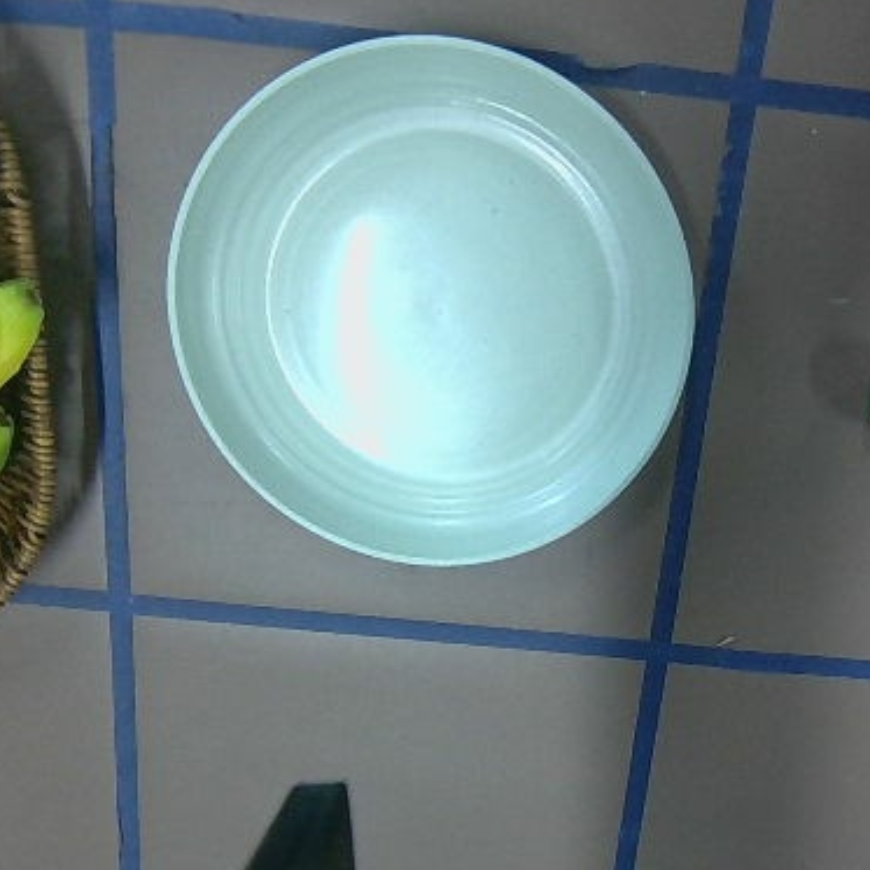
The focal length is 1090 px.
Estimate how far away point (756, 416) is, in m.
0.452
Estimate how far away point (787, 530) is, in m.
0.471
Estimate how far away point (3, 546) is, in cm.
43.6
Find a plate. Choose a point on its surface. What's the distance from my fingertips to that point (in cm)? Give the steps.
Where the fingertips would meet: pixel (677, 801), depth ≈ 15.9 cm
Plate: pixel (432, 283), depth ≈ 42.4 cm
Ahead = object depth − fingertip depth = 42.4 − 15.9 = 26.5 cm
Right of the fingertips ≈ -7.6 cm
Down from the fingertips ≈ -13.7 cm
Distance = √(ahead² + right² + down²) = √(26.5² + (-7.6)² + (-13.7)²) = 30.8 cm
